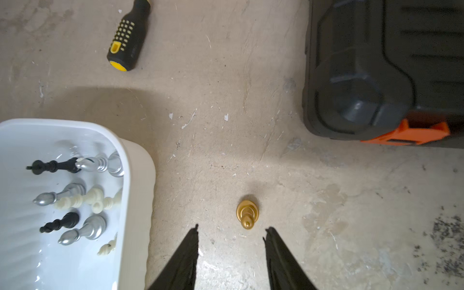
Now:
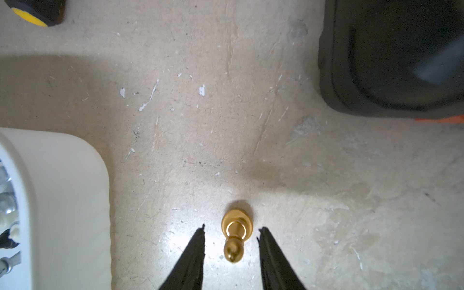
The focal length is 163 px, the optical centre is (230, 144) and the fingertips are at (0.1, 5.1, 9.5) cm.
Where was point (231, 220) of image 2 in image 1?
[244, 206]
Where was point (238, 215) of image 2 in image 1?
[248, 203]
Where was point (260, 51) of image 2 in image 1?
[266, 95]
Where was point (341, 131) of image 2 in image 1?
[319, 148]
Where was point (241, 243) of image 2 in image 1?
[253, 219]
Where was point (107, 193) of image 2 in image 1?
[153, 187]
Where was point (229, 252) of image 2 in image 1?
[244, 221]
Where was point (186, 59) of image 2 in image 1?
[217, 96]
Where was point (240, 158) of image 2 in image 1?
[251, 164]
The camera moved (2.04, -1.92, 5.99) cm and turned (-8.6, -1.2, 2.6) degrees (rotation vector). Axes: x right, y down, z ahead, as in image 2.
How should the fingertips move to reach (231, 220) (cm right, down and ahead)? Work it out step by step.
Same point in image 1: (244, 206)
Lens distortion: small
Without the rotation = (244, 206) rotated by (8.6, 1.2, -2.6) degrees = (249, 179)
Parallax in y = 179 - 220 = -41 px
Pixels from centre = 179 - 144 = 35 px
Depth = (focal length × move down - pixels from centre × move ahead) / parallax = (163 × (-1.92) - 35 × 5.99) / (-41) = (-312.96 - 209.65) / (-41) = -522.61 / (-41) = 12.7 cm
Right of the camera ≈ 0.1 cm
Down from the camera ≈ 5.5 cm
From the fingertips = (right, down, depth) - fingertips = (0.1, 5.5, 12.7) - (0.1, 5.1, 9.5) = (0.0, 0.4, 3.2) cm
Between the fingers? no
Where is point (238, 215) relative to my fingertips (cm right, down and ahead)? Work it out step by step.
Same point in image 1: (248, 203)
Lens distortion: small
Without the rotation = (248, 203) rotated by (8.6, 1.2, -2.6) degrees = (253, 176)
Parallax in y = 176 - 215 = -39 px
Pixels from centre = 176 - 144 = 32 px
Depth = (focal length × move down - pixels from centre × move ahead) / parallax = (163 × (-1.92) - 32 × 5.99) / (-39) = (-312.96 - 191.68) / (-39) = -504.64 / (-39) = 12.9 cm
Right of the camera ≈ 0.6 cm
Down from the camera ≈ 5.2 cm
From the fingertips = (right, down, depth) - fingertips = (0.6, 5.2, 12.9) - (0.1, 5.1, 9.5) = (0.5, 0.1, 3.4) cm
Between the fingers? no
